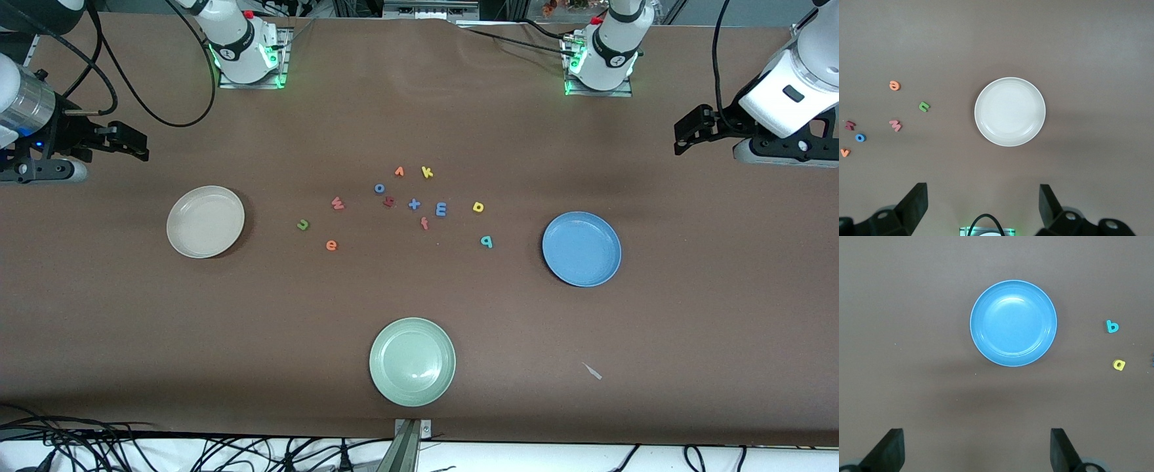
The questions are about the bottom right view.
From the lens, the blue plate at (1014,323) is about 22.8 inches away.
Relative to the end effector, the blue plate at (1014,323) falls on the right.
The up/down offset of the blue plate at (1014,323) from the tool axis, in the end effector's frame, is 2.5 inches up.
